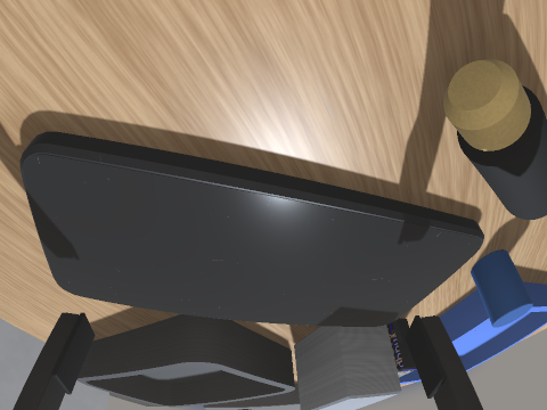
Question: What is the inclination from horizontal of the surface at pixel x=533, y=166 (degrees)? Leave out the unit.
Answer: 1

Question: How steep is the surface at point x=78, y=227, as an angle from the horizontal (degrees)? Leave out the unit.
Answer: 0

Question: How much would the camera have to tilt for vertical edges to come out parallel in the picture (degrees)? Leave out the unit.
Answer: 44

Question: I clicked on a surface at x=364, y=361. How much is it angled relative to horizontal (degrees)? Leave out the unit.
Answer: 90

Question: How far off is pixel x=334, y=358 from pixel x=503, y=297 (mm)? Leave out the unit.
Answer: 80

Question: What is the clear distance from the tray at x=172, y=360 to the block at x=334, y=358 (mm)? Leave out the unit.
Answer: 6

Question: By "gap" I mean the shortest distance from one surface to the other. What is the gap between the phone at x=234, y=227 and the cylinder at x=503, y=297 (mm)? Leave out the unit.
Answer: 21

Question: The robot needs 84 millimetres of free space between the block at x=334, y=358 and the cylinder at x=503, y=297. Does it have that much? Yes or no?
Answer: No.

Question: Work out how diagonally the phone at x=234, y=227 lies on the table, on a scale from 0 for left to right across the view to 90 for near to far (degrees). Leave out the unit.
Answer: 19

